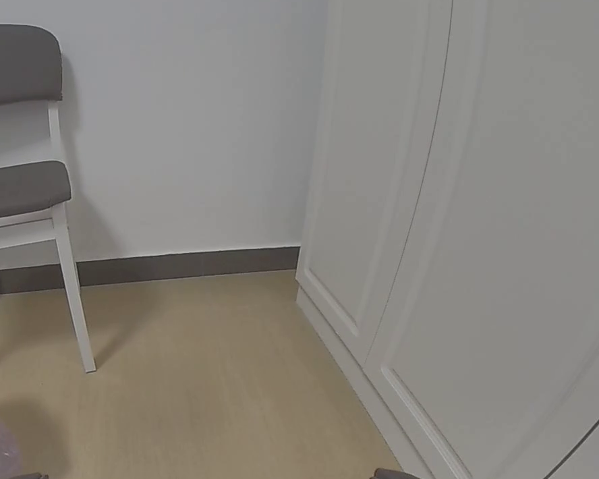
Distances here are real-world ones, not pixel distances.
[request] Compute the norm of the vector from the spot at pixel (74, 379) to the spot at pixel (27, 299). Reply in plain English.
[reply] That's roughly 0.429 metres.
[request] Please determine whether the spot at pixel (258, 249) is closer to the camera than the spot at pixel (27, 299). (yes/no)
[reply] no
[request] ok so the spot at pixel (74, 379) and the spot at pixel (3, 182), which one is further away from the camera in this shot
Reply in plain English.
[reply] That would be the spot at pixel (74, 379).
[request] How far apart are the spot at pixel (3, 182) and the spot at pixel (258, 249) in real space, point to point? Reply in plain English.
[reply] Estimated: 0.820 metres.
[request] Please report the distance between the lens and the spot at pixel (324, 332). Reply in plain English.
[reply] The spot at pixel (324, 332) sits about 0.933 metres away.
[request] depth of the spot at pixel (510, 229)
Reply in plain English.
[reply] Its depth is about 0.447 metres.
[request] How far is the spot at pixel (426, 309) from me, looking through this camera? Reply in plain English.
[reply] The spot at pixel (426, 309) sits about 0.588 metres away.
